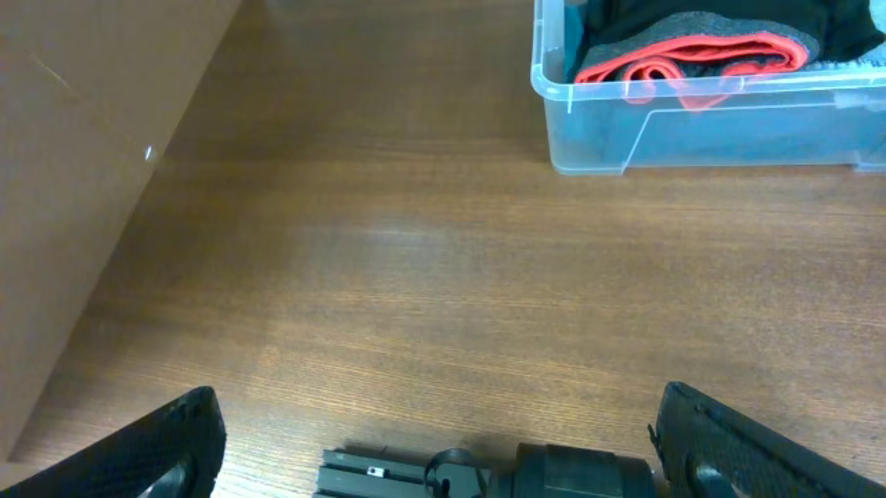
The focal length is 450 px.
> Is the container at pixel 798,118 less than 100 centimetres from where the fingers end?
Yep.
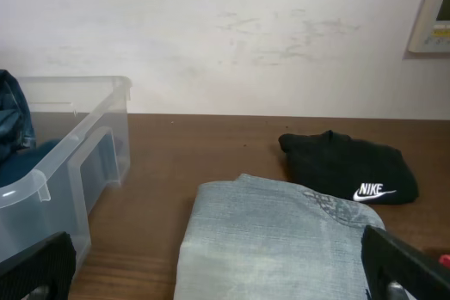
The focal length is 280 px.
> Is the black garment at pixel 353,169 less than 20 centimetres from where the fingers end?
Nope.
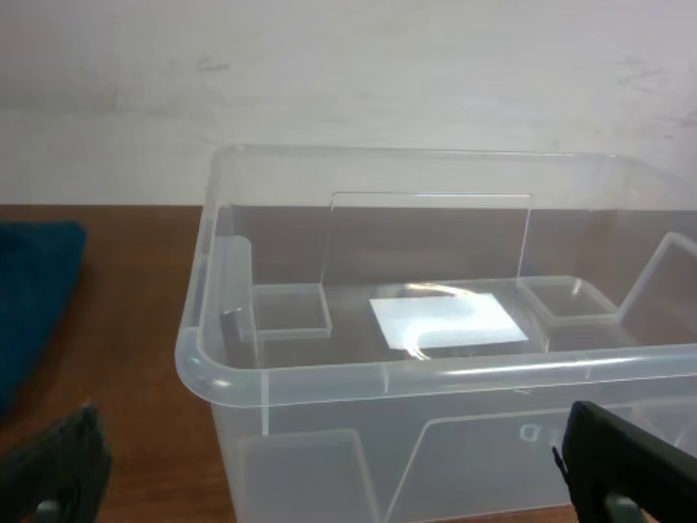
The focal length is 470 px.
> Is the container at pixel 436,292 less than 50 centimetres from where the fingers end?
Yep.
